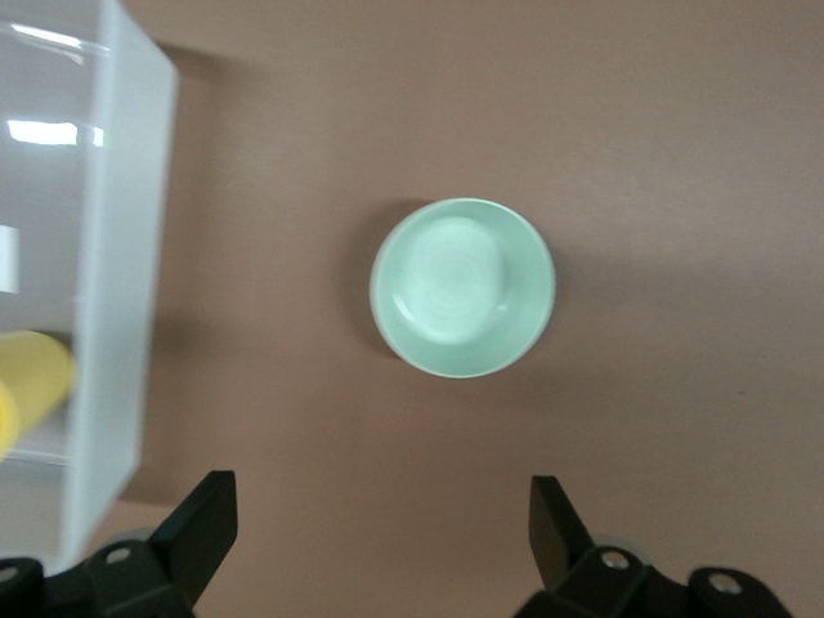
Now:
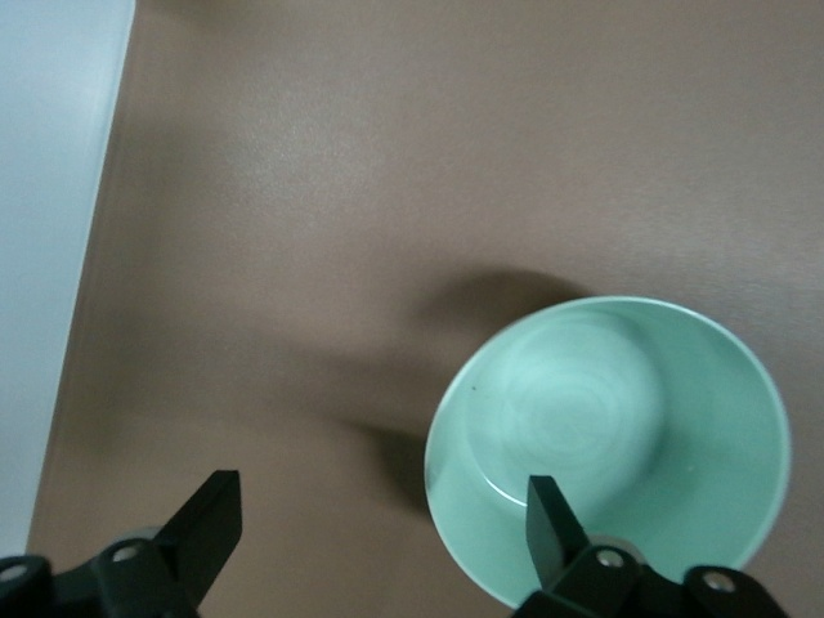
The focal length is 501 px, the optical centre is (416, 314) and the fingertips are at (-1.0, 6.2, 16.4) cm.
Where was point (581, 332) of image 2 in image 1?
[450, 229]
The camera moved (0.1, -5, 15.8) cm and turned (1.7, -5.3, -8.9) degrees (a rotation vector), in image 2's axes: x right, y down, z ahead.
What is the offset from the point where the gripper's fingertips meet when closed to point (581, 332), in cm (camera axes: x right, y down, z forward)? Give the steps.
Same point in image 1: (450, 229)
Lens distortion: small
With the camera's turn undone = (450, 229) rotated by (-1.7, 5.3, 8.9) degrees = (508, 253)
Shift in y = 253 - 332 = -79 px
Pixels from centre = 253 - 314 = -61 px
Depth = (focal length * move down - pixels from centre * move ahead) / shift = (501 * (-5) - (-61) * 15.8) / (-79) = (-2505 - (-963.8)) / (-79) = -1541.2 / (-79) = 19.5 cm
Right of the camera = (x - centre x) * depth / focal length = (581 - 416) * 19.5 / 501 = 6.4 cm
Down from the camera = (y - centre y) * depth / focal length = (332 - 314) * 19.5 / 501 = 0.7 cm
Offset = (right, down, depth) - fingertips = (6.4, 0.7, 19.5) - (-1.0, 6.2, 16.4) = (7.4, -5.5, 3.1) cm
Would the fingertips close on that exact spot? no
